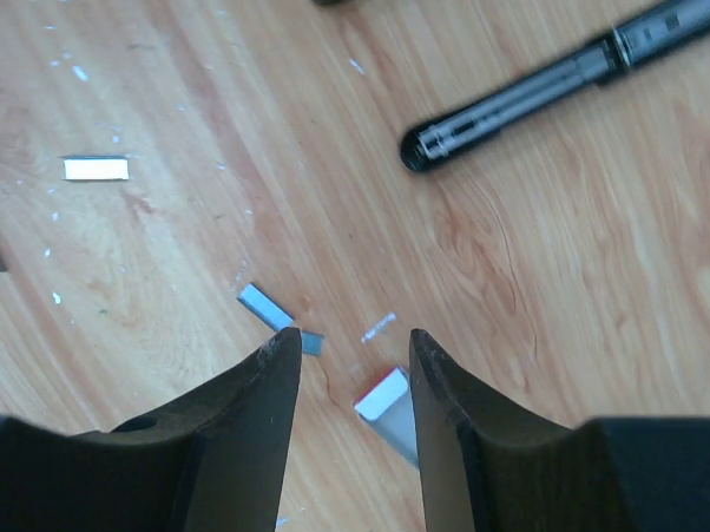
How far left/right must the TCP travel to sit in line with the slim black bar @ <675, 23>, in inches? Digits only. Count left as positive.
-7.1

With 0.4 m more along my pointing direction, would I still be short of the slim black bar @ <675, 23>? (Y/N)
N

